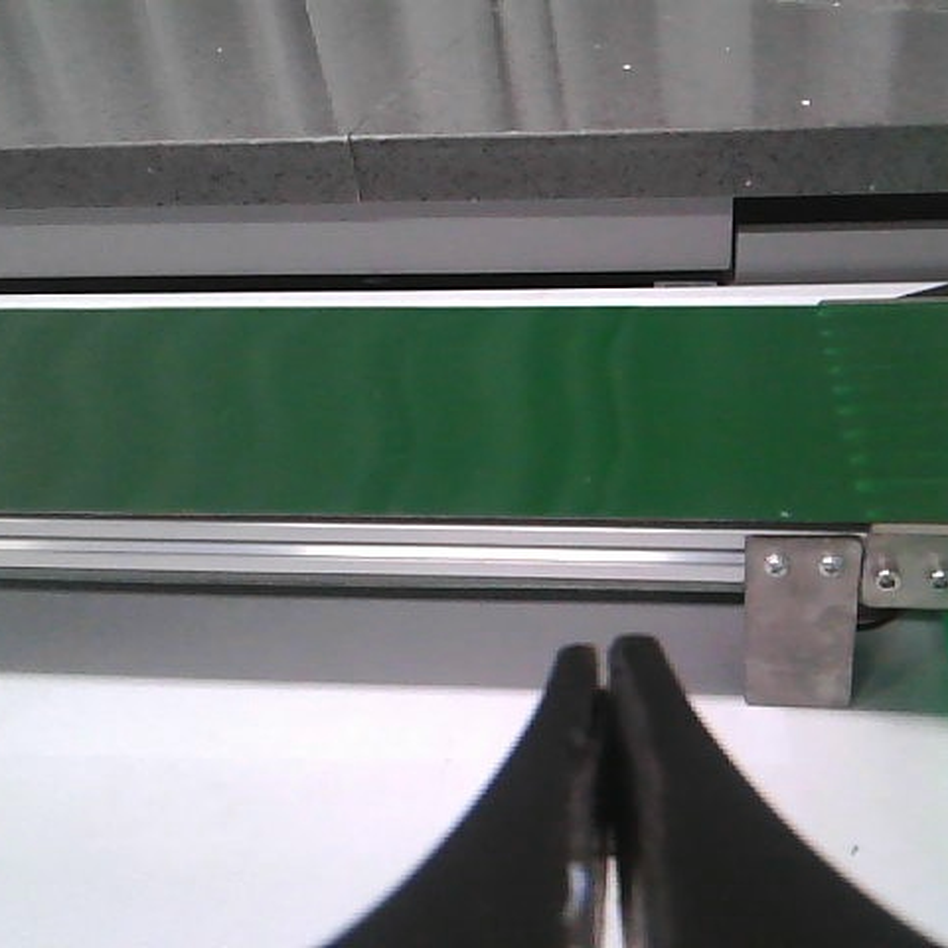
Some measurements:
Is the width of the metal bracket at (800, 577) greater than 2 centimeters?
Answer:
yes
Move the metal bracket, not the camera: which way, horizontally, gets it centred in the image?
Answer:
left
